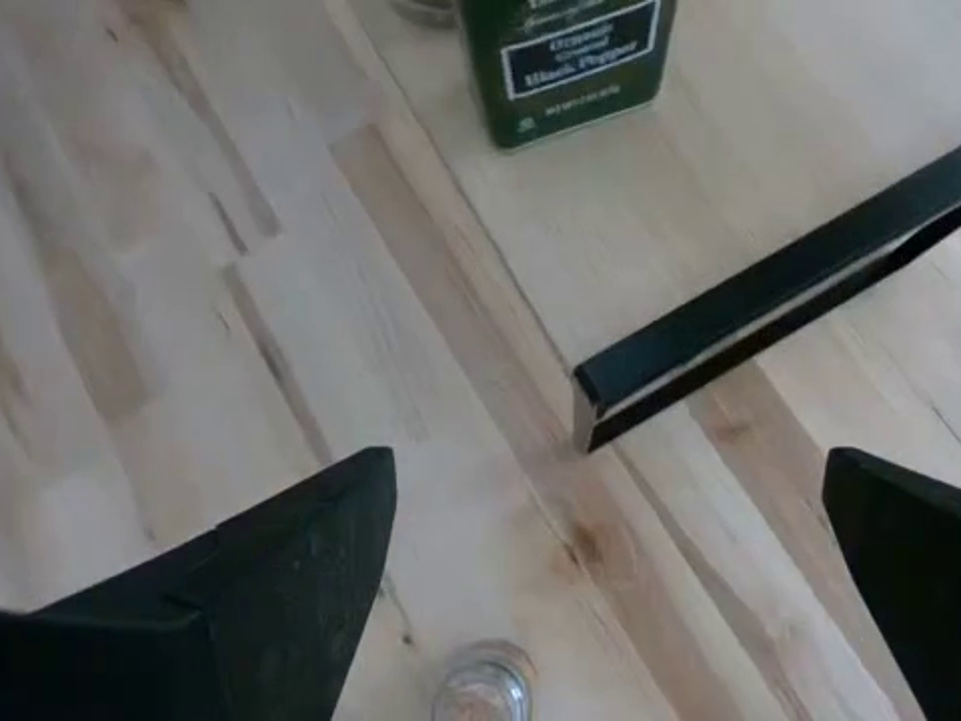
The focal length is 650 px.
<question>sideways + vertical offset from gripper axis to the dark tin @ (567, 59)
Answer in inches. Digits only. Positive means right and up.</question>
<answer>(-0.3, 2.8)</answer>
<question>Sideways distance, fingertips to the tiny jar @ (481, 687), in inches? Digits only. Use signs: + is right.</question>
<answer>-1.6</answer>
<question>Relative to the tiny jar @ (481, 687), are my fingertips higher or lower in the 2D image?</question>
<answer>higher</answer>
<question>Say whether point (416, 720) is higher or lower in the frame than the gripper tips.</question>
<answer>lower</answer>
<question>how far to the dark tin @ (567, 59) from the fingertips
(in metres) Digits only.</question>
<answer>0.120</answer>
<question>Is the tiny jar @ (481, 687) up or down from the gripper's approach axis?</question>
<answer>down</answer>
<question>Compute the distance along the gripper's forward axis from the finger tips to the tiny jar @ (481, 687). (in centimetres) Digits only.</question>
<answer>10.2</answer>
